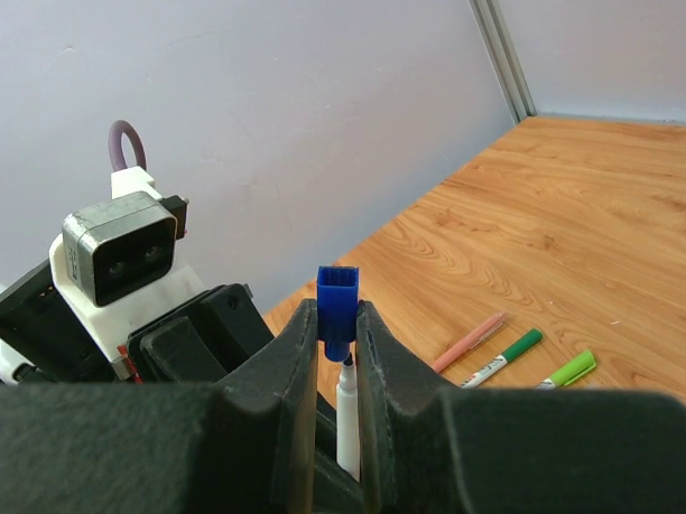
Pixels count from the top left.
### Depth comparison between the spot at 36,48 and the short blue plastic pen cap located at 336,305: which is farther?
the spot at 36,48

### What's the z-distance of the spot at 642,456 from the camera?
around 3.1 cm

### Is distance camera to the spot at 443,225 smaller than 40 cm?
no

### In terms of distance to the camera, which is greater: the spot at 645,120 or the spot at 435,326?
the spot at 645,120

### Give the 3D distance separating the short blue plastic pen cap located at 336,305 and the spot at 630,53.
around 65.1 cm

### How far are the spot at 36,48 and the spot at 642,456 from each other?
around 74.4 cm

### What distance separates the spot at 645,120 from the spot at 414,108?
around 34.9 cm

### Is the spot at 414,108 further back in the scene than the spot at 630,53?
yes

